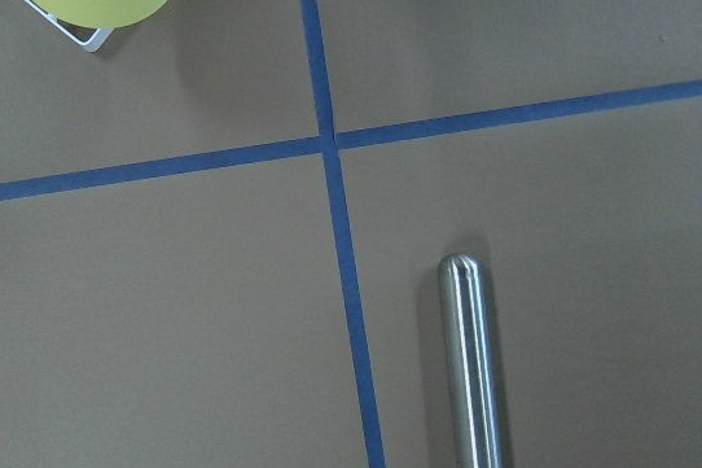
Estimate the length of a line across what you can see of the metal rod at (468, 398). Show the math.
True size ≈ 2.3 cm
Endpoints: (452, 400), (493, 396)
Apparent size = sqrt((493 - 452)^2 + (400 - 396)^2) = 41 px
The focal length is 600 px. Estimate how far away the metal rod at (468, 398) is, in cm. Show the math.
Depth = focal length * true size / apparent size = 600 * 2.3 / 41 = 33.7 cm
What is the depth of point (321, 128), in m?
0.35
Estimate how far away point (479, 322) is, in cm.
33.8
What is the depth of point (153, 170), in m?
0.35
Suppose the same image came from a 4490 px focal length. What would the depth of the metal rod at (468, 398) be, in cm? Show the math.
Depth = focal length * true size / apparent size = 4490 * 2.3 / 41 = 251.9 cm
